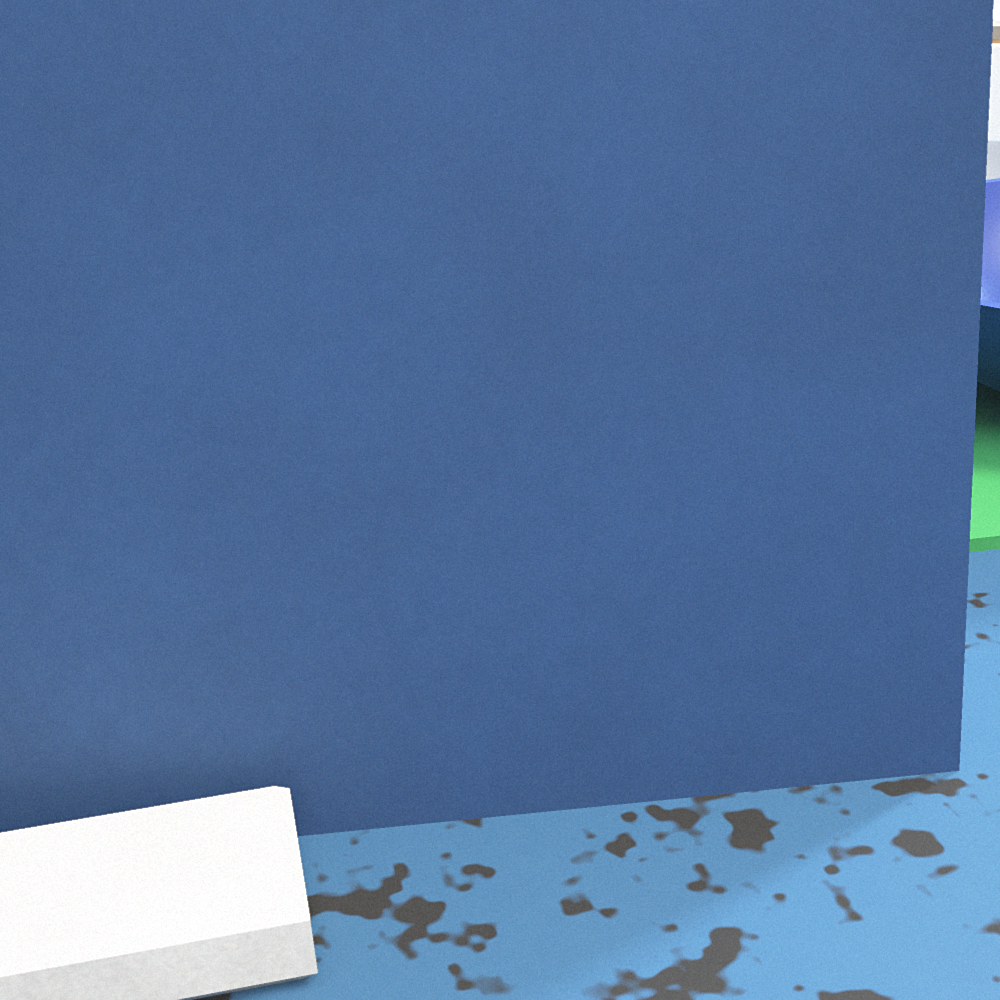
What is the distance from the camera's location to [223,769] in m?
0.227

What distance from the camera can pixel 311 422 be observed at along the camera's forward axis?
8.22 inches

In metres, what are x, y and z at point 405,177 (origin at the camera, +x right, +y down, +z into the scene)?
(-0.011, -0.039, 0.197)

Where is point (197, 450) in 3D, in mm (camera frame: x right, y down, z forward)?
(-39, -6, 209)

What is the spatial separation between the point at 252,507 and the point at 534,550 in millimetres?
37

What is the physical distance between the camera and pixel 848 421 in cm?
21.4

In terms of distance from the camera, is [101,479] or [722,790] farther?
[722,790]

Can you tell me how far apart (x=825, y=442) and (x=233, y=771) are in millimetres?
92

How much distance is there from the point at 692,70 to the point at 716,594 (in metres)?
0.070

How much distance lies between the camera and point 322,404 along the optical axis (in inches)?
8.18

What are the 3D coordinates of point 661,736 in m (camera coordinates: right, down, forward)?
(0.023, 0.033, 0.230)

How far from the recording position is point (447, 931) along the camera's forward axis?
21.0cm

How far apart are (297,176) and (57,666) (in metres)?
0.074

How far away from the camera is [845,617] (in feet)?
0.738

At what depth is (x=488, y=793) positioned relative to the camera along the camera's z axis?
23.2cm

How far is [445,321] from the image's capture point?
8.06 inches

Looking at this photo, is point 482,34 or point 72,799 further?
point 72,799

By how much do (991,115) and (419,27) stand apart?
5.512ft

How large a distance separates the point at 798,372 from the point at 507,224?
0.042m

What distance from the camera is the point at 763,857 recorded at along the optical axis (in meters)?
0.220
